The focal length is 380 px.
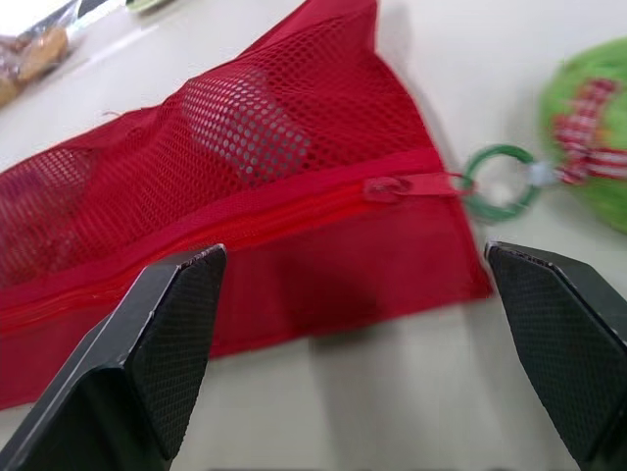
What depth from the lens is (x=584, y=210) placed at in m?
0.107

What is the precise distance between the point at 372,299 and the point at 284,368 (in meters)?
0.035

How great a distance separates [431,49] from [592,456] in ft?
0.536

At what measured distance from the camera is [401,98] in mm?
142

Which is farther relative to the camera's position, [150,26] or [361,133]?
[150,26]

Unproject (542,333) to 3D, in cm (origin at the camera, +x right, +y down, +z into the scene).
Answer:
(4.6, 2.0, 7.6)

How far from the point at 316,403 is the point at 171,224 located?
3.39 inches

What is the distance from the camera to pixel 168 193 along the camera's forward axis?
0.525 ft

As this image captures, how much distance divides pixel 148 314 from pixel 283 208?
2.72 inches

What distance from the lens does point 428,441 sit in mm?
93

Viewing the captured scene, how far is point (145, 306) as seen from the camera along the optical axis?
2.57 inches

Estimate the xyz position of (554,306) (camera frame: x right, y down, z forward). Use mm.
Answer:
(46, 13, 72)

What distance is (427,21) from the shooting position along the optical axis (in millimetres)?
186

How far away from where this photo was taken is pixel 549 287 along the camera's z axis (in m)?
0.073

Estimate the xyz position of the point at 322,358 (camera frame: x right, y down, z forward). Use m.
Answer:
(0.002, 0.037, 0.114)

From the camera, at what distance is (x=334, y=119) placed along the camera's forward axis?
0.143m

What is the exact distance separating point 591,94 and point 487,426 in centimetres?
9.5

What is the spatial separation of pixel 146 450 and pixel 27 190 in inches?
7.75

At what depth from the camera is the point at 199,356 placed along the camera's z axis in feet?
0.261

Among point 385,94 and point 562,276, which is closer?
point 562,276

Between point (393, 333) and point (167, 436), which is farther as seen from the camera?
point (393, 333)

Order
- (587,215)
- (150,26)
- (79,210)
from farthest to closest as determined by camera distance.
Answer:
(150,26) → (79,210) → (587,215)

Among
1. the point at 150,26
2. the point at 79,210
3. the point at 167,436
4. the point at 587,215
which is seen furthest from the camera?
the point at 150,26
